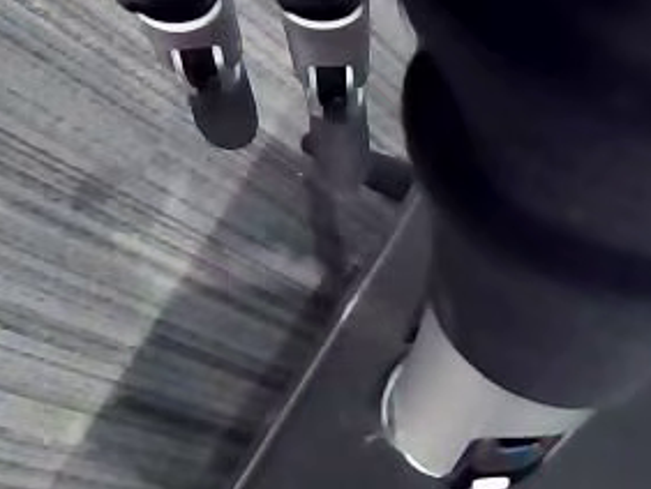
From the viewpoint of this photo, the spot at pixel (502,312) is 3.5 in away.
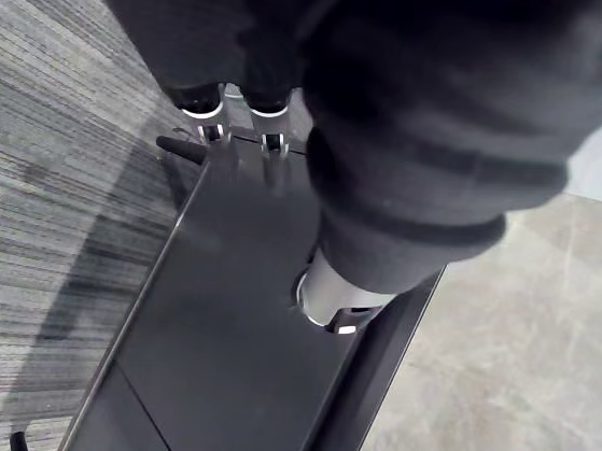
From the viewpoint of this photo, the spot at pixel (224,440) is 12.5 in away.
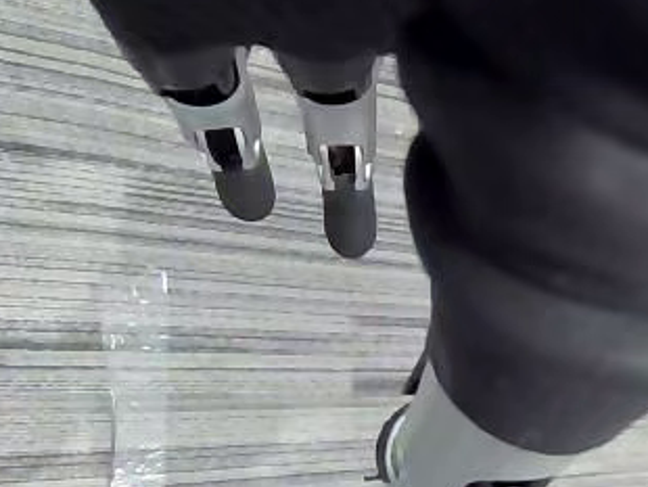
From the viewpoint of this photo, the spot at pixel (19,19) is 24.4 in away.
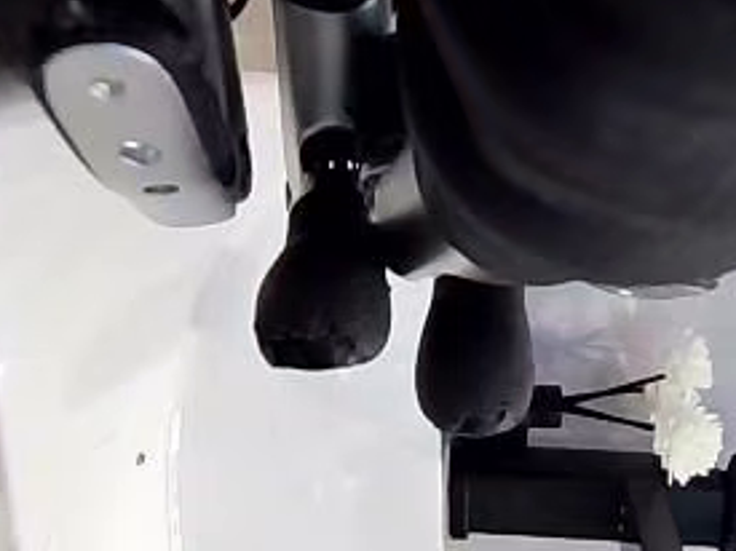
From the viewpoint of this photo, the spot at pixel (113,386) is 5.4 in away.
